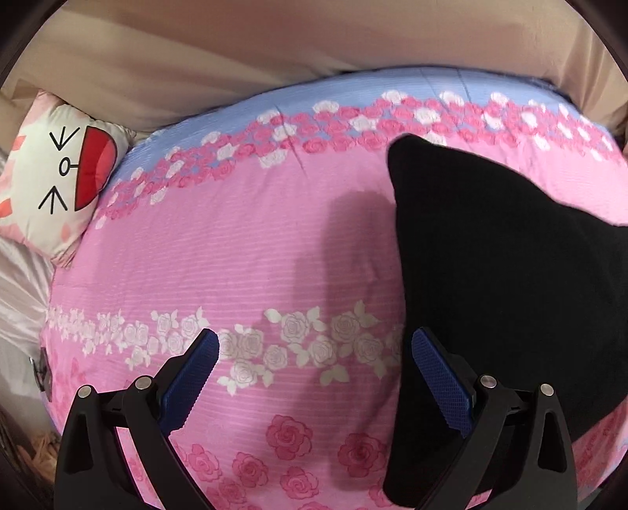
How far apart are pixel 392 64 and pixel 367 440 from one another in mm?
481

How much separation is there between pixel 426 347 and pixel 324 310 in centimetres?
9.8

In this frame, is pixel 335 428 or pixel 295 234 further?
pixel 295 234

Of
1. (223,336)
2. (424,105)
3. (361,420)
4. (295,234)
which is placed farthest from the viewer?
(424,105)

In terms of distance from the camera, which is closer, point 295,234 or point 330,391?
point 330,391

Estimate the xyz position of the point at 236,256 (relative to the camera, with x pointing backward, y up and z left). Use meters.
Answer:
(-0.227, 0.006, 0.076)

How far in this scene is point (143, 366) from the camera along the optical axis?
20.0 centimetres

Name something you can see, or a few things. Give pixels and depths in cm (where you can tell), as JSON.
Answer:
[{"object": "white cat-face cushion", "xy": [59, 176]}, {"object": "pink floral bedspread", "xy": [236, 255], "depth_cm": 22.7}, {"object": "black pants", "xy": [510, 275]}]

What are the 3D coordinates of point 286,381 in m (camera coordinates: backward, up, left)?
(-0.169, -0.090, 0.023)

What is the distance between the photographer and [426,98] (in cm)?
26.9

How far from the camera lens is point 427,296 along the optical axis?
0.499 feet

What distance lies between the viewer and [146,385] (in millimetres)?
61

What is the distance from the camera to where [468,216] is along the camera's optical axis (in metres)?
0.16

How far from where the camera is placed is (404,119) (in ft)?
0.85

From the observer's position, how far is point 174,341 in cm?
20.4

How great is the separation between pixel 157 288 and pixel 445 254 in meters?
0.29

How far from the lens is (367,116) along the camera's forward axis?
0.27m
